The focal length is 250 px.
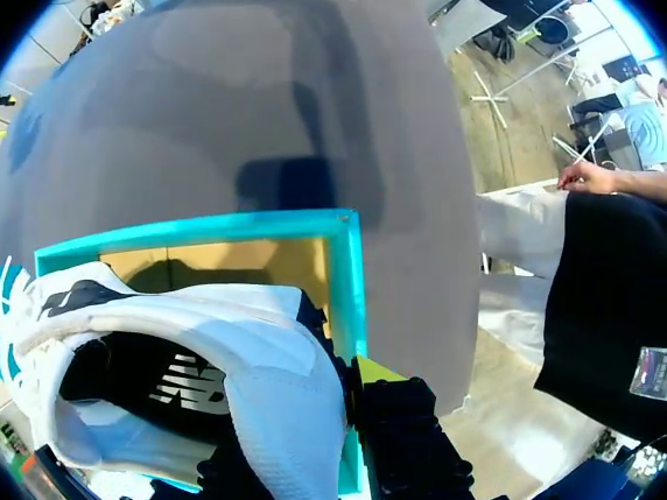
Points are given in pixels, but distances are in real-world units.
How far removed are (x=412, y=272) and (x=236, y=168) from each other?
0.271 metres

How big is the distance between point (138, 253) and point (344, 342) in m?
0.296

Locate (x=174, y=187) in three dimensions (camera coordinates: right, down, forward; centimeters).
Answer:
(-21.6, -8.8, 27.7)

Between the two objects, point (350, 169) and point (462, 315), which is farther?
point (462, 315)

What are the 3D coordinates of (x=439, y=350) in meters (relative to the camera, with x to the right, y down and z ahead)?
(0.163, 0.153, 0.332)

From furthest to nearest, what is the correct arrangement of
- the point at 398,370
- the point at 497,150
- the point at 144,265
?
the point at 497,150 → the point at 398,370 → the point at 144,265

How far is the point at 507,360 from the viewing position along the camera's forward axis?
4.187ft

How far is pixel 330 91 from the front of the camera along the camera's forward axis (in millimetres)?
305

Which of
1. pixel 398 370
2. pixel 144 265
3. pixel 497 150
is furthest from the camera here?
pixel 497 150

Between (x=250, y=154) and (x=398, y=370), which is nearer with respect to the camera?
(x=250, y=154)

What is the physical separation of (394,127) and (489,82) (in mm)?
1787

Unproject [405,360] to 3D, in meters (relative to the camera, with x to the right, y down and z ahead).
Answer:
(0.105, 0.161, 0.324)

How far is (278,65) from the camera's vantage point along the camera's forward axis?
0.294 meters

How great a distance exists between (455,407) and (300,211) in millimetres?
431

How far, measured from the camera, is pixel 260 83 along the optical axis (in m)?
0.291

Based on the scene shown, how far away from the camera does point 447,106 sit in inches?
13.13

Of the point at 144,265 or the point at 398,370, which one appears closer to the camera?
the point at 144,265

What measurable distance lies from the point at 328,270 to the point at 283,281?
0.055 meters

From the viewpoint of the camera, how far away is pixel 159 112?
0.269 meters

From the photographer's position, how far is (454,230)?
33.2 cm

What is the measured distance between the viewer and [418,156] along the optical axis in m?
0.324

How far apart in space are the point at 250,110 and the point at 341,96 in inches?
5.13

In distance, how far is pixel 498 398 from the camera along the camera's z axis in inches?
50.10
